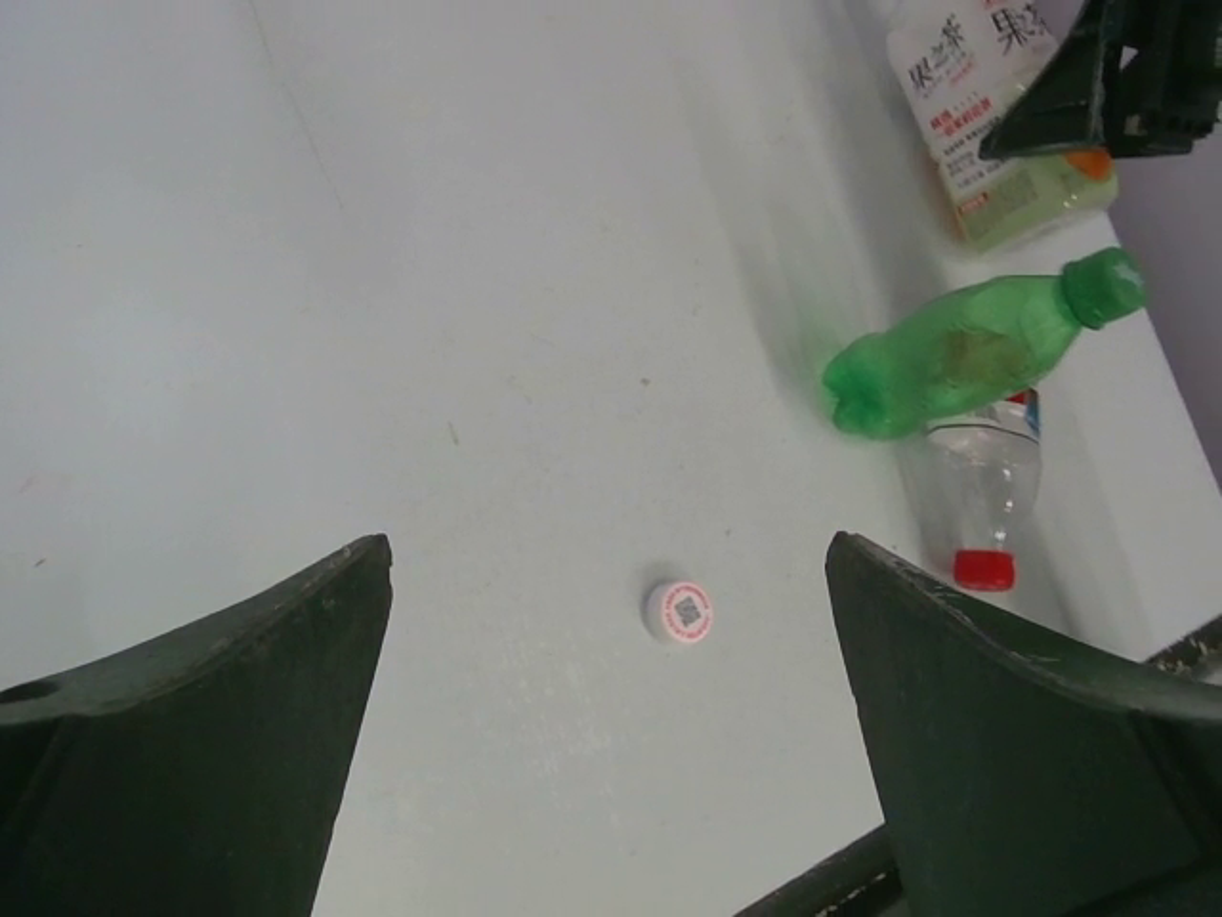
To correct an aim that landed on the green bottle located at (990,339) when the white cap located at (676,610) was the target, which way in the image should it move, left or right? Left
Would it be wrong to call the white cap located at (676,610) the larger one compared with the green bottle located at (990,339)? Yes
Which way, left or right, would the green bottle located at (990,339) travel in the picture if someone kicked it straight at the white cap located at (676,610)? Left
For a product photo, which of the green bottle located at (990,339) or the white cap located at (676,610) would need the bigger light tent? The green bottle
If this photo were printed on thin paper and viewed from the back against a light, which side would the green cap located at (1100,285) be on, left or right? Left
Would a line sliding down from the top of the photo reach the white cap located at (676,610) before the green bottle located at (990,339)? No
